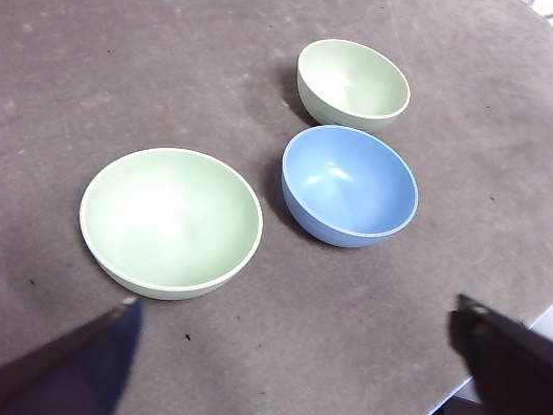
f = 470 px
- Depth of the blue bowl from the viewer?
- Roughly 50.8cm.
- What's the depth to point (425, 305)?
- Roughly 45.0cm.
